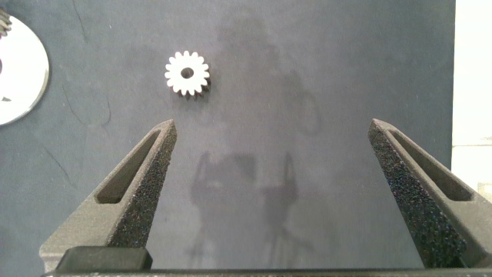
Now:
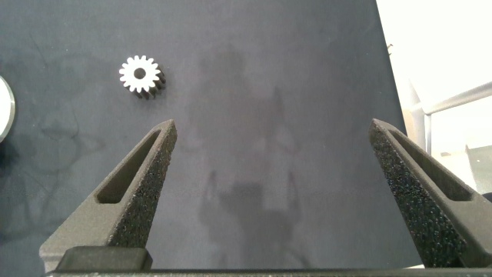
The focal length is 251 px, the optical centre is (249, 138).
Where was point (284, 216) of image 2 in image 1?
[307, 250]
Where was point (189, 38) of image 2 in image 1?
[244, 38]
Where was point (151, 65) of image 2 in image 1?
[201, 65]
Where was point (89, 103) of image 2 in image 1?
[126, 91]
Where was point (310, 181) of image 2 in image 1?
[342, 219]
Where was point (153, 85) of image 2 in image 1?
[199, 90]
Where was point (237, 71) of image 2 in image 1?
[290, 87]
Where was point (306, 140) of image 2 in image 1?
[346, 175]
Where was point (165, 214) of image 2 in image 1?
[187, 225]
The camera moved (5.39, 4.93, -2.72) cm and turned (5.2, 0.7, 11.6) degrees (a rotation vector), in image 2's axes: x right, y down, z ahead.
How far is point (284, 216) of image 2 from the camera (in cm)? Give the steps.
Same point in image 1: (307, 250)
Lens distortion: small
Corrected for the turn = (307, 250) rotated by (-5.2, -0.7, -11.6) degrees = (331, 263)
Parallax in x = 331 − 284 = 47 px
Pixels from centre = 331 − 249 = 82 px
Depth = (focal length × move right − pixels from centre × move ahead) ÷ parallax = (251 × 5.39 − 82 × (-2.72)) ÷ 47 = (1352.89 − (-223.04)) ÷ 47 = 1575.93 ÷ 47 = 33.5 cm
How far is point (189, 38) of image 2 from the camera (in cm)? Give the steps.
Same point in image 1: (244, 38)
Lens distortion: small
Corrected for the turn = (244, 38) rotated by (-5.2, -0.7, -11.6) degrees = (224, 67)
Parallax in x = 224 − 189 = 35 px
Pixels from centre = 224 − 249 = -25 px
Depth = (focal length × move right − pixels from centre × move ahead) ÷ parallax = (251 × 5.39 − (-25) × (-2.72)) ÷ 35 = (1352.89 − 68) ÷ 35 = 1284.89 ÷ 35 = 36.7 cm
